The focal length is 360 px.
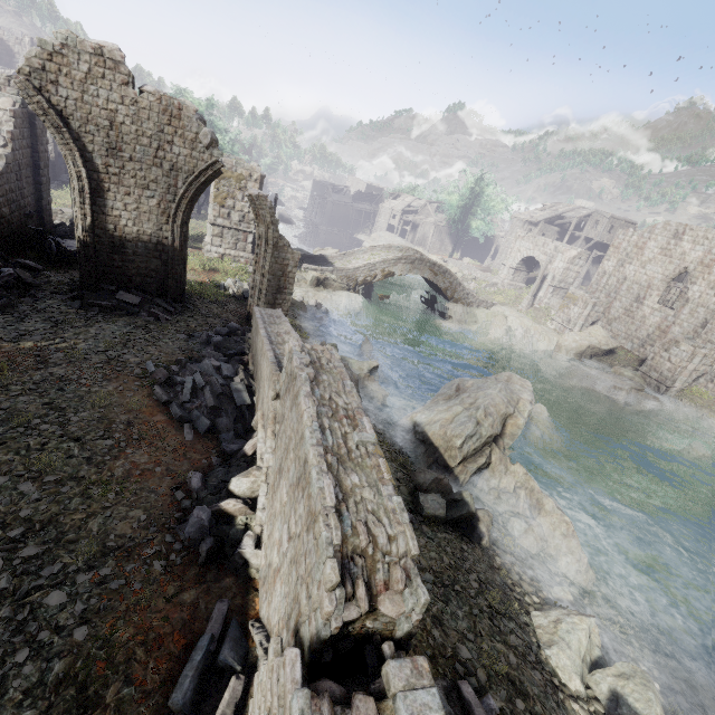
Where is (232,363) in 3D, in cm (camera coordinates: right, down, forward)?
(-371, 18, 1064)

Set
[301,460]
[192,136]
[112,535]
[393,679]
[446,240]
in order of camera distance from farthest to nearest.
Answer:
[446,240] → [192,136] → [112,535] → [301,460] → [393,679]

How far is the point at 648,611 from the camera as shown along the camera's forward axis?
9.76 m

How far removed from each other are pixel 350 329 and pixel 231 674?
68.1 feet

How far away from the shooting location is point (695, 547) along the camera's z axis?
13.3m

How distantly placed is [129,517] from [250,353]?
6.08 metres

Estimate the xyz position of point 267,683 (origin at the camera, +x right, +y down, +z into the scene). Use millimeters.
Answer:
(-701, 2539, 2787)

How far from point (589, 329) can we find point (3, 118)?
36693 mm

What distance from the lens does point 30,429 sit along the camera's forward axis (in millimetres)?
6715

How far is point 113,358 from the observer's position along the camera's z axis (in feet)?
31.5

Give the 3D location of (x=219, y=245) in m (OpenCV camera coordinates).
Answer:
(-9.05, -7.36, 23.44)

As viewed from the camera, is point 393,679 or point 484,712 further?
point 484,712

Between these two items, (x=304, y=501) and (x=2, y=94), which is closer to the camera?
(x=304, y=501)

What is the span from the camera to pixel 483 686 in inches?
196

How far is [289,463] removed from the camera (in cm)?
464

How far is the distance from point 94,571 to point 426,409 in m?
11.1

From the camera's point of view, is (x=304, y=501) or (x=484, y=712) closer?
(x=304, y=501)

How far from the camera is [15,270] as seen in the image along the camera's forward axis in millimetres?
12500

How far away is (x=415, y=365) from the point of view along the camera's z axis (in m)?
22.3

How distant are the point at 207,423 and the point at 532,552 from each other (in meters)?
9.11

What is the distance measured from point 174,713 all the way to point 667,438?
2505 centimetres

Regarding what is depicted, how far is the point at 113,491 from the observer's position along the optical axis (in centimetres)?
594

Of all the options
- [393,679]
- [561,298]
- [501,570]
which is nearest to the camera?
[393,679]
